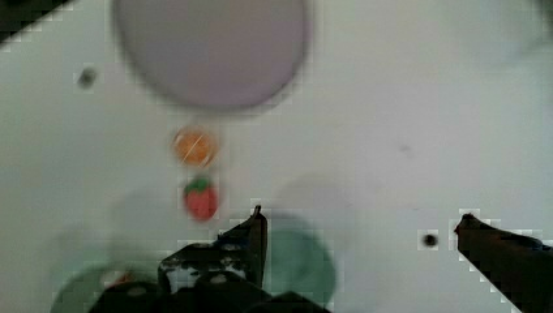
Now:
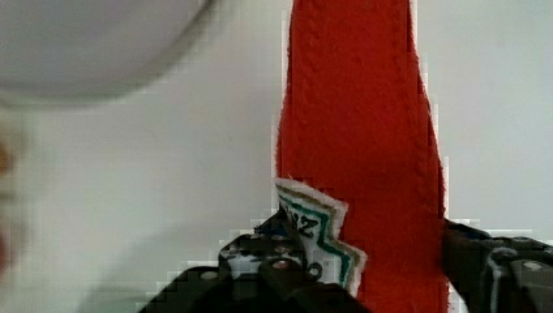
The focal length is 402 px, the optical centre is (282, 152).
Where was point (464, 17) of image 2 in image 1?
[300, 97]
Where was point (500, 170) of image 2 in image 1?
[321, 172]
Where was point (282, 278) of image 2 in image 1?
on the gripper
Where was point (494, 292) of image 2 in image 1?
on the gripper
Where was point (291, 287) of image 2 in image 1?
on the gripper
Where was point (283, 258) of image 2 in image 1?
on the gripper
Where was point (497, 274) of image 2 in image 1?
on the gripper
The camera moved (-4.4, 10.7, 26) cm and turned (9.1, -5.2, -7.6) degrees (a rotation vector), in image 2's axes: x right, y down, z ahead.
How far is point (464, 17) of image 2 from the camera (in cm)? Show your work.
Same point in image 1: (300, 97)
Lens distortion: small
Corrected for the turn = (300, 97) rotated by (-9.1, 5.2, 7.6) degrees = (339, 166)
Shift in y = 166 - 17 = 149 px
Pixels from centre = 166 - 152 = 14 px
Depth = (focal length * move down - pixels from centre * move ahead) / shift = (402 * 10.7 - 14 * 26) / 149 = (4301.4 - 364) / 149 = 3937.4 / 149 = 26.4 cm
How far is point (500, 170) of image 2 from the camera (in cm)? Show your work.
Same point in image 1: (321, 172)
Lens distortion: small
Corrected for the turn = (321, 172) rotated by (-9.1, 5.2, 7.6) degrees = (352, 245)
Shift in x = 352 - 500 = -148 px
Pixels from centre = 352 - 282 = 70 px
Depth = (focal length * move right - pixels from centre * move ahead) / shift = (402 * (-4.4) - 70 * 26) / (-148) = (-1768.8 - 1820) / (-148) = -3588.8 / (-148) = 24.2 cm
